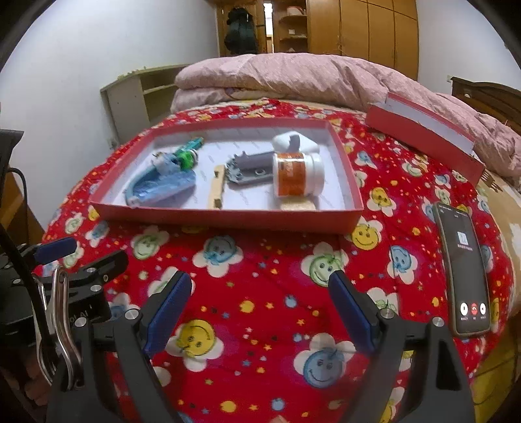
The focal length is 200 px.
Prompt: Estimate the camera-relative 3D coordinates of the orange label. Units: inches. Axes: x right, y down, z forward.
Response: (1.0, -1.7, 6.4)

